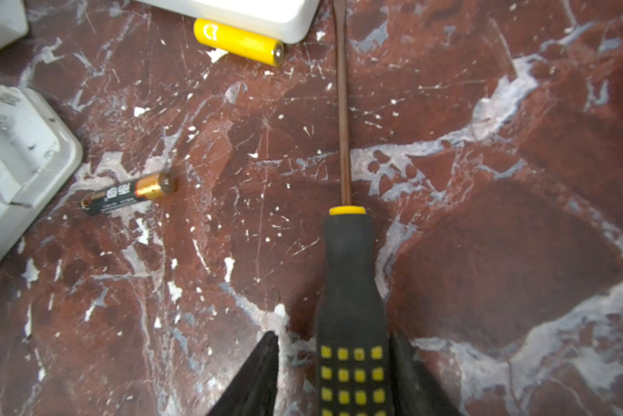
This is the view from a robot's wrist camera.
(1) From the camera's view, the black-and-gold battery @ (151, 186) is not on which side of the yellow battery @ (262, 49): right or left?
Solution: Right
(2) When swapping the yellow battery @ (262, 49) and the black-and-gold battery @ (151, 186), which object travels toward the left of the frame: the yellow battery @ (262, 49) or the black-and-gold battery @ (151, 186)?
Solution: The yellow battery
